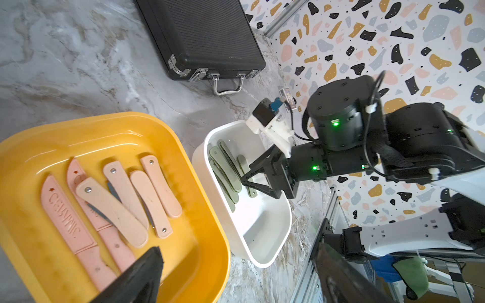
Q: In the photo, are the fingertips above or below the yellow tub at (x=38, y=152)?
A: below
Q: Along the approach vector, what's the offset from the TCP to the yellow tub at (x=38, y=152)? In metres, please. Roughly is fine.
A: about 0.09 m
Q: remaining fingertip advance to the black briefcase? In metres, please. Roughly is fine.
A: about 0.33 m
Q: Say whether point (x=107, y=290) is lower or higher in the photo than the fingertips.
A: lower
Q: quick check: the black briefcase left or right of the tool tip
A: left
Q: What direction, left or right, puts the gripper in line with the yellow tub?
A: left
